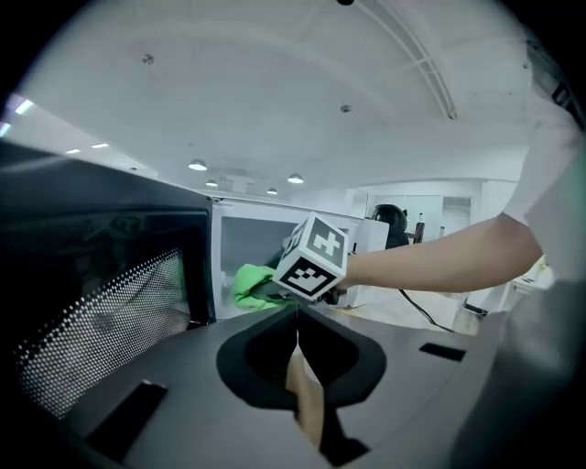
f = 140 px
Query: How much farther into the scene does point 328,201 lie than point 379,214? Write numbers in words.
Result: four hundred sixty-five centimetres
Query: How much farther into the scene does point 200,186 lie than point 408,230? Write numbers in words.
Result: two hundred forty-one centimetres
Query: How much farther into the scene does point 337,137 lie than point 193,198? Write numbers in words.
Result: three hundred forty-two centimetres
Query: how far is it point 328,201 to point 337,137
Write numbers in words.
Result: two hundred fifty centimetres
